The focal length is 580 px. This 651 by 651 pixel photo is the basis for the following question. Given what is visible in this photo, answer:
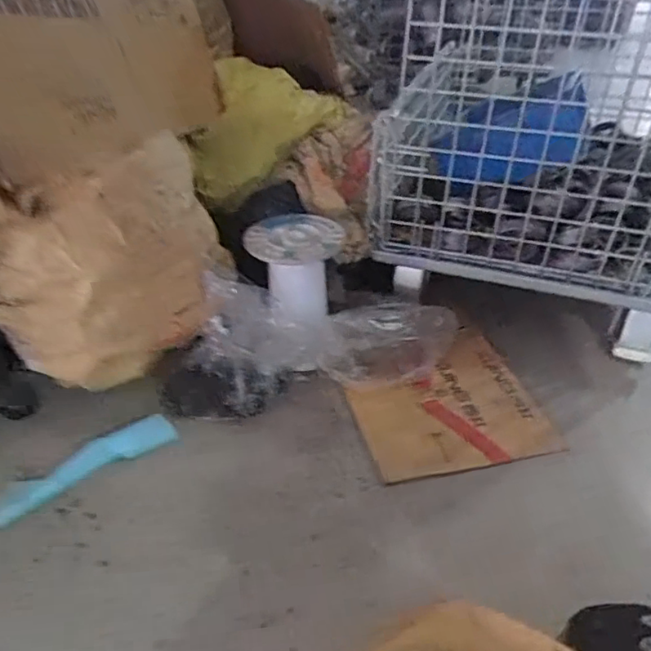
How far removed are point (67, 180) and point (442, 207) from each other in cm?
65.5

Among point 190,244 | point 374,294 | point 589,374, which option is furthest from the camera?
point 374,294

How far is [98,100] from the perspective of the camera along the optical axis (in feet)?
3.11

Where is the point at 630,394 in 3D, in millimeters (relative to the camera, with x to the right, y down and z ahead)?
(553, 125, 1064)

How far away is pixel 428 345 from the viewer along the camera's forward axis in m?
1.07

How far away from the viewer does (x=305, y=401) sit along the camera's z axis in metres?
0.98

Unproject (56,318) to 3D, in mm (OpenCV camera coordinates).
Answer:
(-399, -11, 859)

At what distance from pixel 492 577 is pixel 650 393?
0.54 m

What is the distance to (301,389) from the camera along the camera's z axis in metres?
1.00

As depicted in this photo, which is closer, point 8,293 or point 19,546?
point 19,546

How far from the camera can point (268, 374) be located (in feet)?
3.29

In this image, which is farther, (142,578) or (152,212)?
(152,212)

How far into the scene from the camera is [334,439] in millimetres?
927

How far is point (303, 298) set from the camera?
3.300 ft

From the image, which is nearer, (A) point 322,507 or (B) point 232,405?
(A) point 322,507

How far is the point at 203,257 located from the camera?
0.94 m

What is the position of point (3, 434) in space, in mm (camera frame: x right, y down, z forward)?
(-498, 169, 892)

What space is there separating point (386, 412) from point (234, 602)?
40.0cm

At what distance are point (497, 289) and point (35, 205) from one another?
827 millimetres

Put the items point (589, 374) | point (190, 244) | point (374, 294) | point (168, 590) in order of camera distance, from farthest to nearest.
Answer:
point (374, 294)
point (589, 374)
point (190, 244)
point (168, 590)

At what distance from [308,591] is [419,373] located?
448 mm

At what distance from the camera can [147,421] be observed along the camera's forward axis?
92.7cm

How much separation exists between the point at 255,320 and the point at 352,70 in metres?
1.80
